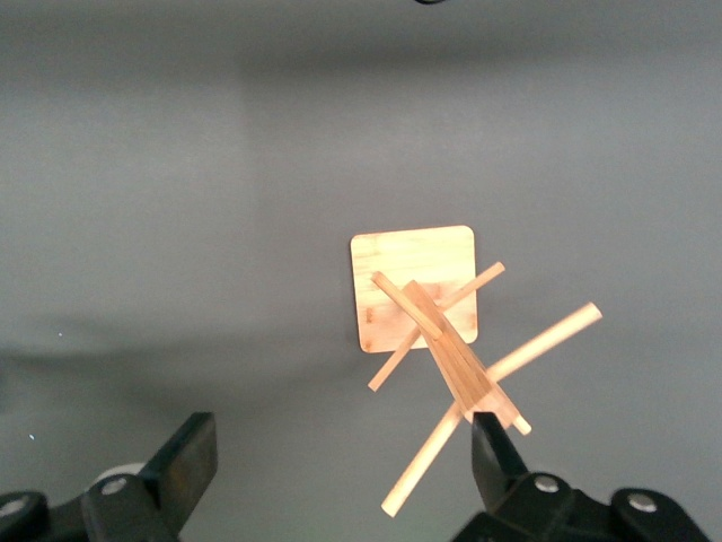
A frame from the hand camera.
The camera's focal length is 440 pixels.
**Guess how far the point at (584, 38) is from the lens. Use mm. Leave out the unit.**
549

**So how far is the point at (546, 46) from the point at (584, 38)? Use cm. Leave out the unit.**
5.0

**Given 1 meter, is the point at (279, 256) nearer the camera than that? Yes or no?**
Yes.

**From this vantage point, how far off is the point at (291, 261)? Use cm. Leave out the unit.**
58.1

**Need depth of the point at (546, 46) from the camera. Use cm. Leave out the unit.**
54.8

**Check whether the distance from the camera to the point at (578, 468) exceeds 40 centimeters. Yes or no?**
Yes.

